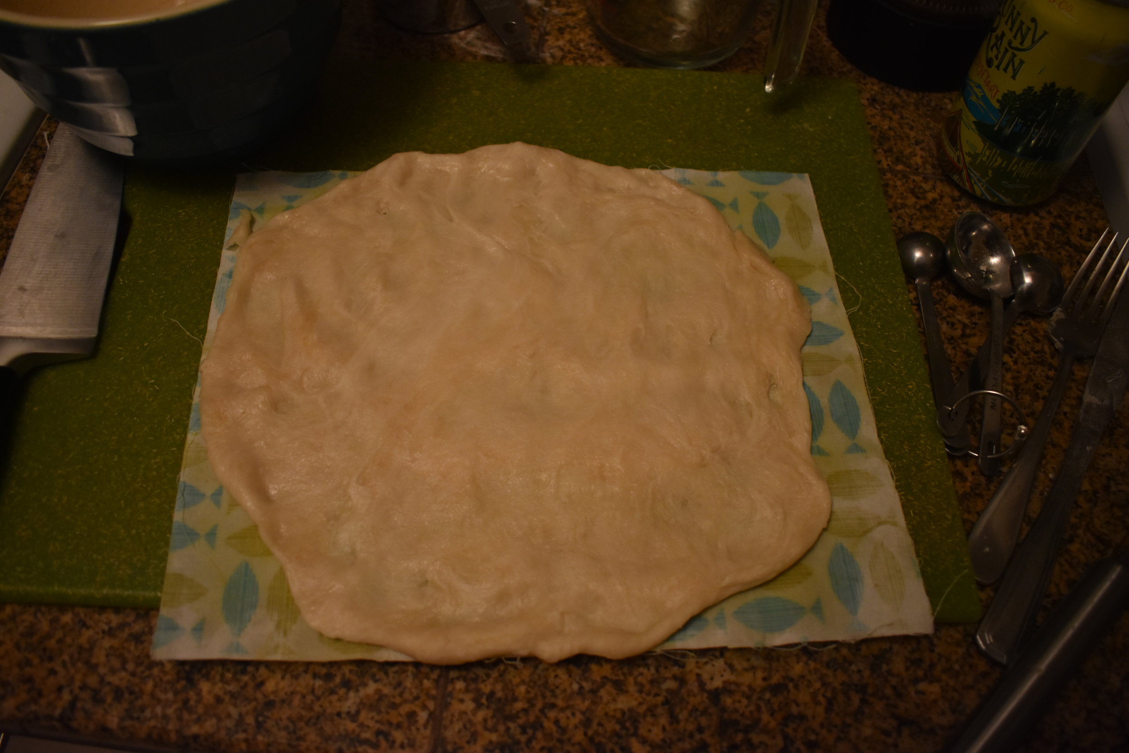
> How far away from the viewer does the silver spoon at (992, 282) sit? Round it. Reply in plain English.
Looks like 36 cm.
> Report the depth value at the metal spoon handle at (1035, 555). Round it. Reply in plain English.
The depth is 30 cm.
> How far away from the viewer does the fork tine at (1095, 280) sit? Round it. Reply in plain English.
Roughly 36 cm from the viewpoint.
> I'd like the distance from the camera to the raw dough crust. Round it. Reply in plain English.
It's roughly 31 cm from the lens.
